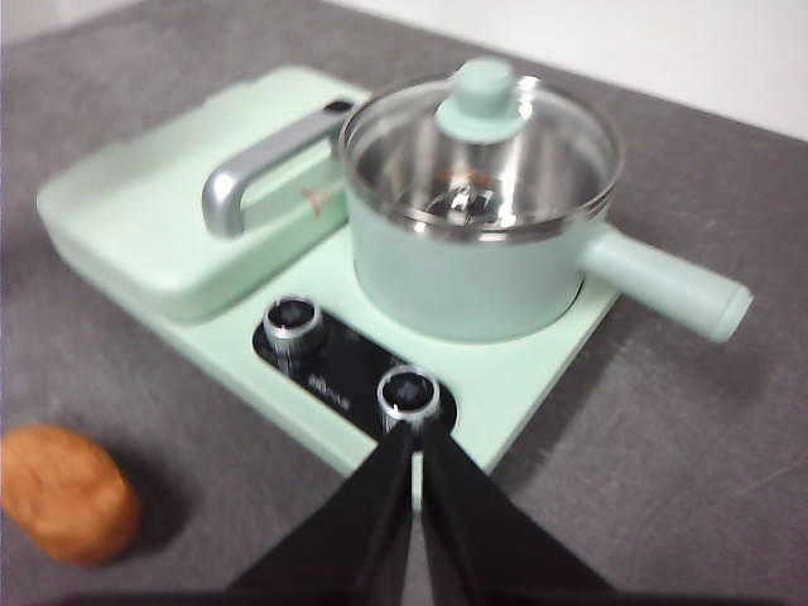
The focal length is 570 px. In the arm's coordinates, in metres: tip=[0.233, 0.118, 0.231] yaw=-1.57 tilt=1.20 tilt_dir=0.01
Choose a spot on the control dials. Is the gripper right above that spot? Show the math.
Control dials: at (408, 393)
Spot straight below the gripper: below the picture
Gap right in the picture: about -0.007 m
Gap up in the picture: about 0.112 m
Picture right, in the arm's axes = (cos(yaw), sin(yaw)) = (cos(-1.57), sin(-1.57)) = (0.001, -1.000)
Picture up, in the arm's axes = (-sin(yaw), cos(yaw)) = (1.000, 0.001)
Move = gap right * picture right + gap up * picture up = -0.007 * (0.001, -1.000) + 0.112 * (1.000, 0.001) = (0.112, 0.007) m
Goal = tip + move = (0.233, 0.118) + (0.112, 0.007) = (0.345, 0.125) m
Distance to move = sqrt(0.112^2 + 0.007^2) = 0.112 m
Lined up (within 0.02 m)? 0.112 >= 0.02, so no
